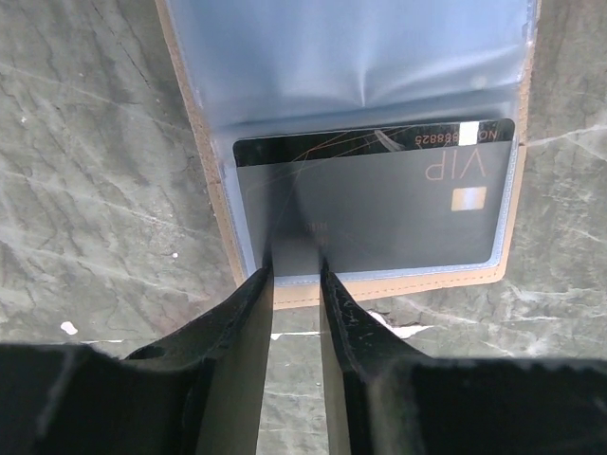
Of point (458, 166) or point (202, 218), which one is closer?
point (458, 166)

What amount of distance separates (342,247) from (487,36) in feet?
0.25

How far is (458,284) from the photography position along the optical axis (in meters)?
0.16

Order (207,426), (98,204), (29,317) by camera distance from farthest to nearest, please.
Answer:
(29,317) → (98,204) → (207,426)

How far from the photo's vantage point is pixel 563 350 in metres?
0.19

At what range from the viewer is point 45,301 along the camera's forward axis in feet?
0.54

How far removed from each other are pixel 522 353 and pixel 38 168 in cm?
21.3

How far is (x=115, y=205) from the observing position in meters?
0.14

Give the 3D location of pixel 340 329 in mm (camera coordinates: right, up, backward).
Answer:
(8, -22, -89)

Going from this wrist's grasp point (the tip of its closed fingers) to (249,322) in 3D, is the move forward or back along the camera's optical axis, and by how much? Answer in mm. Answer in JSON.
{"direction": "back", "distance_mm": 52}

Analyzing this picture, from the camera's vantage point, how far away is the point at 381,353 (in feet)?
0.25

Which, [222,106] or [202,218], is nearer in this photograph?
[222,106]

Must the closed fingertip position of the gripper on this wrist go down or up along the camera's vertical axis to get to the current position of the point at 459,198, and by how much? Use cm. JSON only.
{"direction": "up", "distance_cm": 2.8}

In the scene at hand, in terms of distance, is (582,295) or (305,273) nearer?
(305,273)

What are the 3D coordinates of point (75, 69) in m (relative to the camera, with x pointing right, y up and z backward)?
(-0.067, 0.046, -0.121)

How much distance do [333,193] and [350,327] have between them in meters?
0.05

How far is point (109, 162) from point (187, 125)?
0.097 ft

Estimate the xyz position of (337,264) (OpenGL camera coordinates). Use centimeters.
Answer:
(1.2, -1.3, -14.7)

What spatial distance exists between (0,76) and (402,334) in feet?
0.56

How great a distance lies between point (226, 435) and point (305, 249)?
0.253 feet

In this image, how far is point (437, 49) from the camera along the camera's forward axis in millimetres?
113

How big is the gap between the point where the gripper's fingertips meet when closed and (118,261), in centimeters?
6.7

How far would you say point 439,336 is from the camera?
18.1 cm

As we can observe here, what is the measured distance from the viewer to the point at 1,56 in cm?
11.8

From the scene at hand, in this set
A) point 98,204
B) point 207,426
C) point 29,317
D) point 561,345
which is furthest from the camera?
point 561,345

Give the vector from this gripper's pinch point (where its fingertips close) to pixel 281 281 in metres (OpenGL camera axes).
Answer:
(-0.006, -0.002, -0.005)

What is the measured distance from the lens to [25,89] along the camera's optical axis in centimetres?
12.3
